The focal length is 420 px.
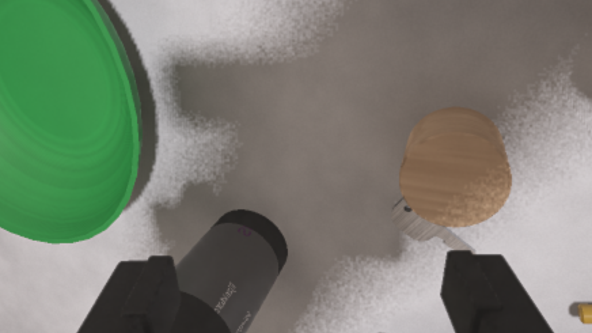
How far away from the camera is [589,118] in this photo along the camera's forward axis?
166 mm

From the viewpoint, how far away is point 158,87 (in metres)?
0.227

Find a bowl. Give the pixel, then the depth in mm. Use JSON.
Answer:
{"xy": [3, 75], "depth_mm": 254}

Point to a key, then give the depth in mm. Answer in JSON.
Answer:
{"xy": [424, 229], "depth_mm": 206}

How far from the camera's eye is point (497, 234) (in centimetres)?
19.9

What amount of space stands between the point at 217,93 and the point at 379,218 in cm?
10.4

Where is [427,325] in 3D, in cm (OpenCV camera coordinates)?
(7.3, 8.9, 23.5)

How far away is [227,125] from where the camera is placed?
22.3cm

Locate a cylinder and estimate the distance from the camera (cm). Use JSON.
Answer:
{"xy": [455, 169], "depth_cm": 15.9}

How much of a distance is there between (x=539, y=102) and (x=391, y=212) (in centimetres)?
8.0

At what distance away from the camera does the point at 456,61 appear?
17.4cm

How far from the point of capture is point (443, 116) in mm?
173

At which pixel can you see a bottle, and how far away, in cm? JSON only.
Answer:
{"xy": [212, 309], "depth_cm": 18.0}

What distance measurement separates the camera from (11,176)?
0.868ft

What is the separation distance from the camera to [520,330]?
90mm

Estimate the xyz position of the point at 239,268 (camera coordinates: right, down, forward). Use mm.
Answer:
(-27, 49, 203)
